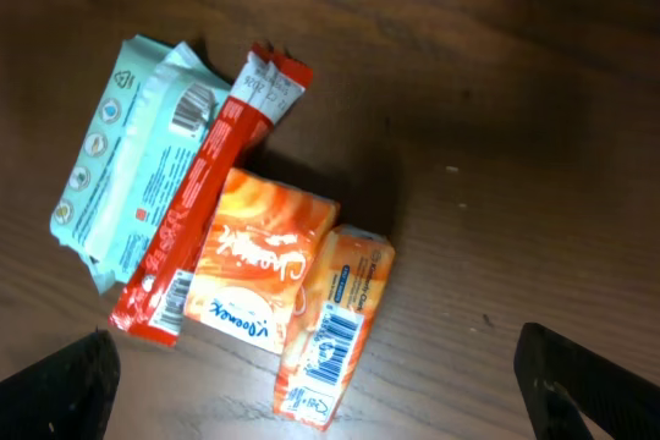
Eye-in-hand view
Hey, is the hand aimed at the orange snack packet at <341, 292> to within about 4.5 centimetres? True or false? true
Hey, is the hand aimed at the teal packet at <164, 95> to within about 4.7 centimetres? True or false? false
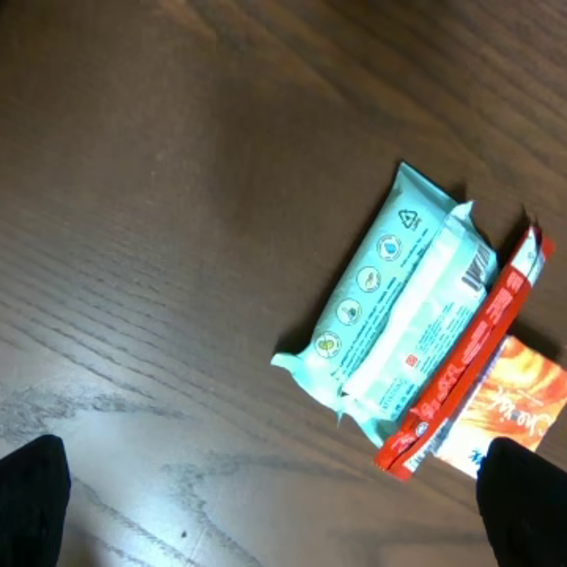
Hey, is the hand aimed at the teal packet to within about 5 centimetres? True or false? false
